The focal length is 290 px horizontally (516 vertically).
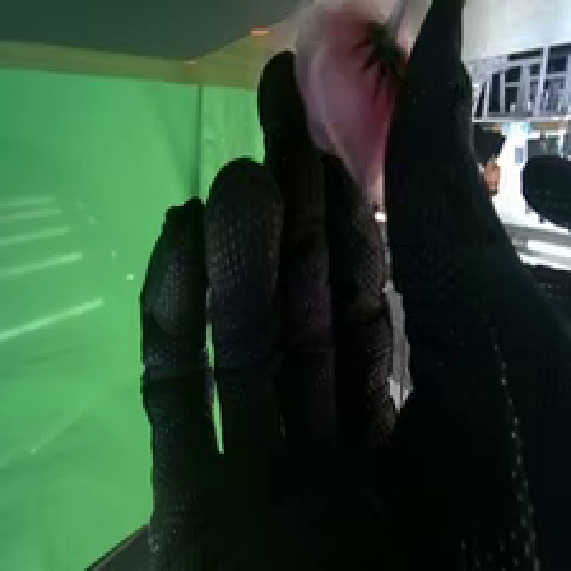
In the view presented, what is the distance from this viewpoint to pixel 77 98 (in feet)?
2.955

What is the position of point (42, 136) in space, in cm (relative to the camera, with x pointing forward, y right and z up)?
(86.1, -74.3, 25.0)

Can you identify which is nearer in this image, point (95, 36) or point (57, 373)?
point (95, 36)

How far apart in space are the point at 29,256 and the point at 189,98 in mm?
593

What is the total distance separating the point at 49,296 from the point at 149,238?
0.320m

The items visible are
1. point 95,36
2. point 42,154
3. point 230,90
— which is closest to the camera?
point 95,36

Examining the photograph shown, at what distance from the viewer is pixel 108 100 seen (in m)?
0.952

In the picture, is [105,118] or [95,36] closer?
[95,36]

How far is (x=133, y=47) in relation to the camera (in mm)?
247

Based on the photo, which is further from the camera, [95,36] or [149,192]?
[149,192]

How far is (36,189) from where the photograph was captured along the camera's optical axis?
2.858ft

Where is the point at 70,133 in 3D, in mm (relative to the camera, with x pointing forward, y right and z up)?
(902, -690, 267)

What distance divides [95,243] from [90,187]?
0.108 meters

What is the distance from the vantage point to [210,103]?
114.9cm

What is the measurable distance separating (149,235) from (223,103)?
16.50 inches

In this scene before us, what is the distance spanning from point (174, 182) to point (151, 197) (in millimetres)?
90

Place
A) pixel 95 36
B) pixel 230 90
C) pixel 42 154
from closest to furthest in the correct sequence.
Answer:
pixel 95 36 → pixel 42 154 → pixel 230 90

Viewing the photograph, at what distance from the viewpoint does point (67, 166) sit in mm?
910

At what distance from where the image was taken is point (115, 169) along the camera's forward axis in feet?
3.260

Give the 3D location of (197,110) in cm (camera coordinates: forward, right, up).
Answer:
(112.8, -35.7, 38.2)

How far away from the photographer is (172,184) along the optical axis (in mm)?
1111

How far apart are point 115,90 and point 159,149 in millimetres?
168

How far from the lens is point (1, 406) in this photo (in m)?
0.893
